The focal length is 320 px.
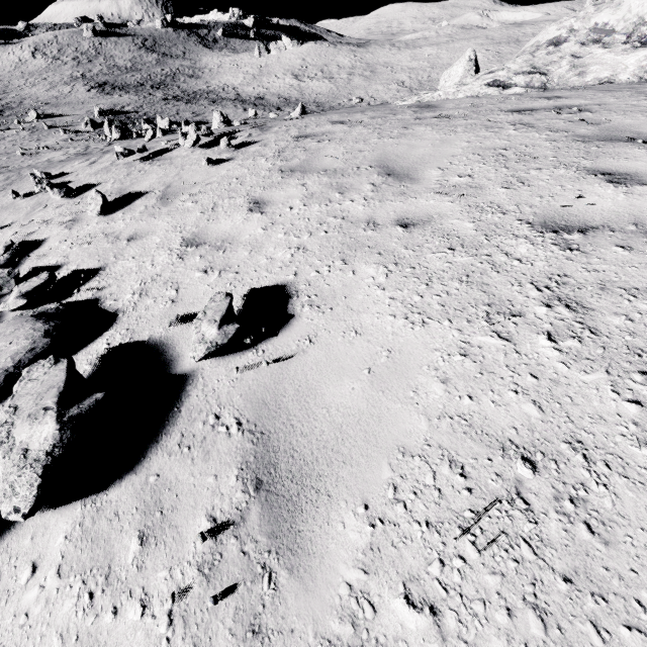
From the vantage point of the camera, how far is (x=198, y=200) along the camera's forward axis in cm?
546

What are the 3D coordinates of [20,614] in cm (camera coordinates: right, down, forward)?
(-168, 161, 179)

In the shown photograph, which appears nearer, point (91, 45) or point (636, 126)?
point (636, 126)

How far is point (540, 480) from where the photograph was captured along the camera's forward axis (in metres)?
1.63

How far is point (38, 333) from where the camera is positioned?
326 centimetres

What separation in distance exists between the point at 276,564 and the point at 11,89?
84.4m

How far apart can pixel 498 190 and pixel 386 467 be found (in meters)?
3.24

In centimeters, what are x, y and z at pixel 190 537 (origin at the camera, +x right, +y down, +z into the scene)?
(-75, 121, 183)

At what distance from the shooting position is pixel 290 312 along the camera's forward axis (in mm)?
2953

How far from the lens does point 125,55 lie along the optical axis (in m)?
73.6

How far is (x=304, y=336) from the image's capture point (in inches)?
107

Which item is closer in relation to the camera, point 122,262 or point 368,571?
point 368,571

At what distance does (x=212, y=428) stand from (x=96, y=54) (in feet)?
347

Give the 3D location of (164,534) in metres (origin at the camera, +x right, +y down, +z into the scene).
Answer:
(-0.93, 1.23, 1.88)

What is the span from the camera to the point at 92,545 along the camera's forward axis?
1.95 meters

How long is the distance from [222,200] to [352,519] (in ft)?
16.1

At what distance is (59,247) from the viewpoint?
5.59 meters

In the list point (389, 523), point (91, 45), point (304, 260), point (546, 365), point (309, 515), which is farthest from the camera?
point (91, 45)

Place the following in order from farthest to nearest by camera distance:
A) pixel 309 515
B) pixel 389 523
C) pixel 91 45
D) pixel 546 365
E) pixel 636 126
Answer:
pixel 91 45
pixel 636 126
pixel 546 365
pixel 309 515
pixel 389 523

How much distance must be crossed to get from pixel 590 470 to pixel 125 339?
3.79 m

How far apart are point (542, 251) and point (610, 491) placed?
1.92 m

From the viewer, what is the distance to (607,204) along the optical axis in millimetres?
2949

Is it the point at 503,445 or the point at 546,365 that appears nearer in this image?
the point at 503,445
